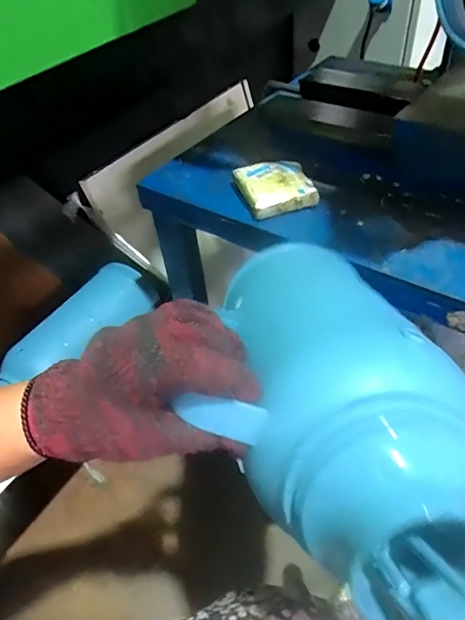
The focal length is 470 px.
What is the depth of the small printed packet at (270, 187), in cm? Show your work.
Edge pixels: (242, 197), (310, 179)
True size ≈ 9.2 cm
Apparent size = √((310 − 242)² + (197 − 179)²) = 70 px
Distance from the camera = focal length × true size ÷ apparent size = 470 × 9.2 ÷ 70 = 61.8 cm
